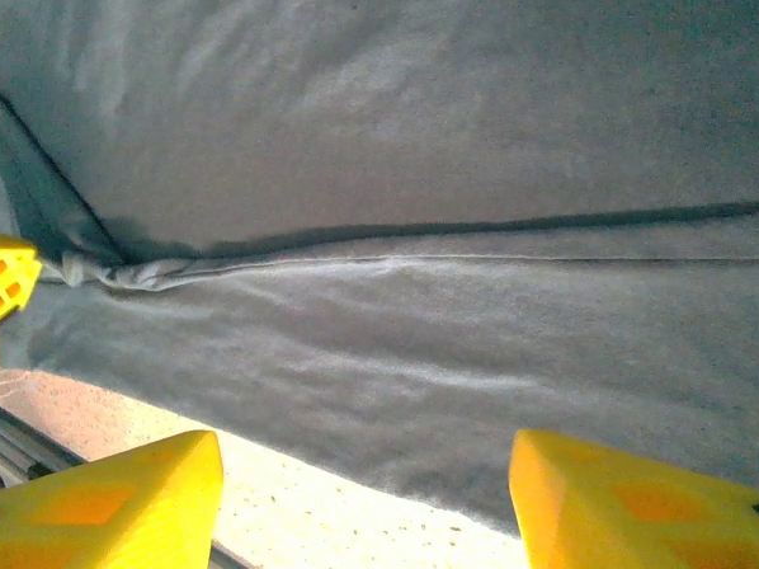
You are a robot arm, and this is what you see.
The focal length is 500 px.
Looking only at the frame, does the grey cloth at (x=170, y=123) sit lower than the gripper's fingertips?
No
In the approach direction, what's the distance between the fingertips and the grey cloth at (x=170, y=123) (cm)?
21.9cm
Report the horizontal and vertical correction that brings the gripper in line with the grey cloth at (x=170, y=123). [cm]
Left by 10.8cm, then up by 2.2cm
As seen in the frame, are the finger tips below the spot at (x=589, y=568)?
No
